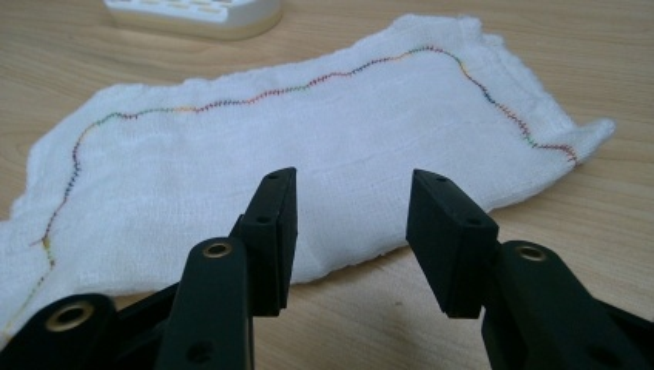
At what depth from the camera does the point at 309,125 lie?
182 millimetres

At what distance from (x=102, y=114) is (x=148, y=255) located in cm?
11.5

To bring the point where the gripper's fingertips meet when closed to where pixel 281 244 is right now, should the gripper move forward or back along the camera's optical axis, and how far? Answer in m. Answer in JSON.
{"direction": "back", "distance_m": 0.037}

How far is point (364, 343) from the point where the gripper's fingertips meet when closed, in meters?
0.052

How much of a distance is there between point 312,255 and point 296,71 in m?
0.126

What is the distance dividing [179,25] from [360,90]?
165 mm

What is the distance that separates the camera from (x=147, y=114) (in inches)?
7.83

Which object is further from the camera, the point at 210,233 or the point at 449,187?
the point at 210,233

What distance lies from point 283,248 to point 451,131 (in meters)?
0.124

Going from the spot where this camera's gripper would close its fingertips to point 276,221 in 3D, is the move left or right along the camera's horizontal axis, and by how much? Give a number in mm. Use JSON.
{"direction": "left", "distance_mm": 20}

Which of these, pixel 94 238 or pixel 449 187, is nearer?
pixel 449 187

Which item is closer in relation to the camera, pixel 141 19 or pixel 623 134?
pixel 623 134

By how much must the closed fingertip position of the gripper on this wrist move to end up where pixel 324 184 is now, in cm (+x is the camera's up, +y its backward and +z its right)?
(0.7, -4.5, -1.0)

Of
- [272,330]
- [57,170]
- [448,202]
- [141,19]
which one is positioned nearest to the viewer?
[448,202]

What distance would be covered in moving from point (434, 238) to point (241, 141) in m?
0.126

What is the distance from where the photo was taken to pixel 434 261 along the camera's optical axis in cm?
8.3

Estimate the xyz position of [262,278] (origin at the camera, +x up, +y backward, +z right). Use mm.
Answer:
(-21, -74, -14)

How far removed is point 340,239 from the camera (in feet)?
0.457

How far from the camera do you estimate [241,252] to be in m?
0.067

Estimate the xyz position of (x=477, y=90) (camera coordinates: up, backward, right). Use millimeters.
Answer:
(52, -182, 82)

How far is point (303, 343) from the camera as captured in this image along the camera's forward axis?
4.84 inches

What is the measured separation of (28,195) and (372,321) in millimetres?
179

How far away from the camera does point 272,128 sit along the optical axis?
18.3cm

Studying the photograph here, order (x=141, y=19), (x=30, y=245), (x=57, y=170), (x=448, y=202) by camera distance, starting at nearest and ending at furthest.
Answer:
(x=448, y=202) < (x=30, y=245) < (x=57, y=170) < (x=141, y=19)

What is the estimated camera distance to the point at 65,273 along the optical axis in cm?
13.4

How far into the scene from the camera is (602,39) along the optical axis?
219mm

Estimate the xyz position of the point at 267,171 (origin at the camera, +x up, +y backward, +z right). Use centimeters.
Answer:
(0.6, -16.4, -2.9)
